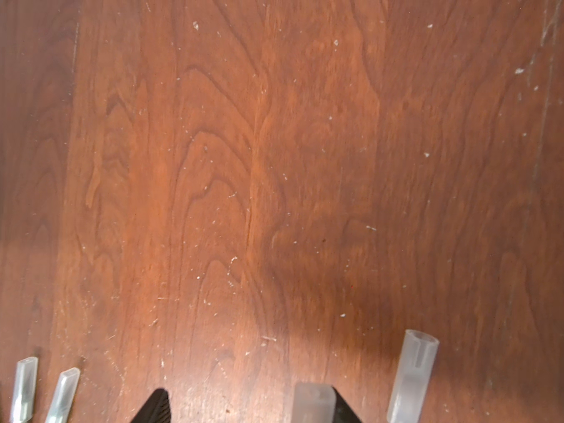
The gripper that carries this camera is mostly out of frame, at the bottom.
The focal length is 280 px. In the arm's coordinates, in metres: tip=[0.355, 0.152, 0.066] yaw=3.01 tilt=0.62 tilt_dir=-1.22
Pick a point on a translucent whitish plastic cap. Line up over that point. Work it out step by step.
Translucent whitish plastic cap: pixel (69, 377)
Going straight down, the gripper lands at: (281, 356)
Offset right in the picture ≈ -0.139 m
Offset up in the picture ≈ -0.024 m
Picture right, in the arm's axes = (cos(yaw), sin(yaw)) = (cos(3.01), sin(3.01)) = (-0.991, 0.131)
Picture up, in the arm's axes = (-sin(yaw), cos(yaw)) = (-0.131, -0.991)
Move = offset right × picture right + offset up × picture up = -0.139 × (-0.991, 0.131) + (-0.024) × (-0.131, -0.991) = (0.141, 0.006) m
Target = tip + move = (0.355, 0.152) + (0.141, 0.006) = (0.496, 0.158) m
Length of the move = √(0.141² + 0.006²) = 0.141 m
Already lined up (within 0.02 m)? 0.141 ≥ 0.02, so no
